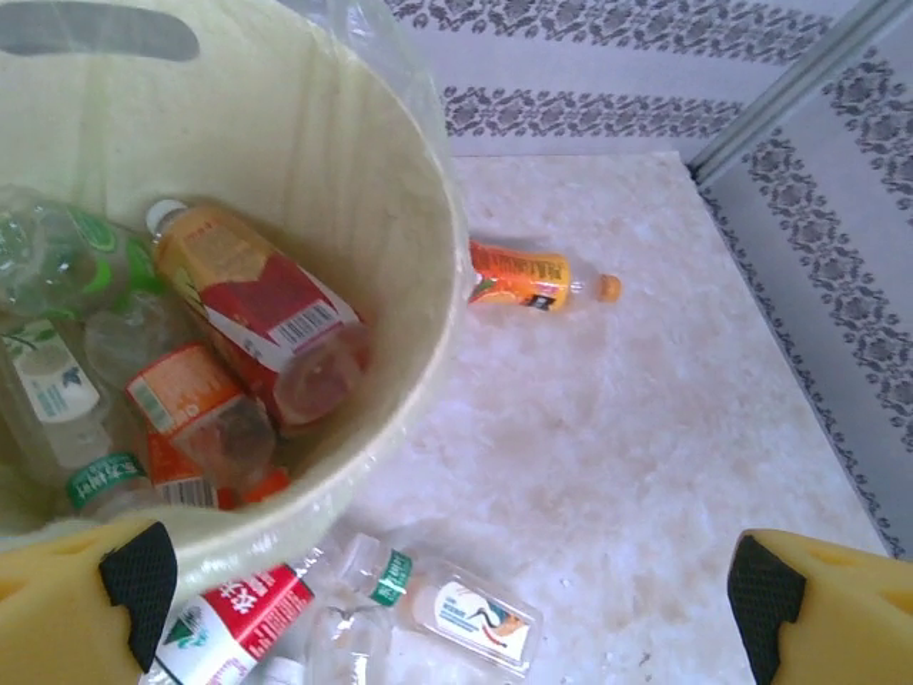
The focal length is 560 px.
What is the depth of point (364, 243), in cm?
33.5
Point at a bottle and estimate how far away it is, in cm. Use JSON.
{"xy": [287, 334], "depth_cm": 29.5}
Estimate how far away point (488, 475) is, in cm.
53.2
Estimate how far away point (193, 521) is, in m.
0.17
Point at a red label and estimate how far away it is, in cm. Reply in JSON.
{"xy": [258, 607], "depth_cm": 37.0}
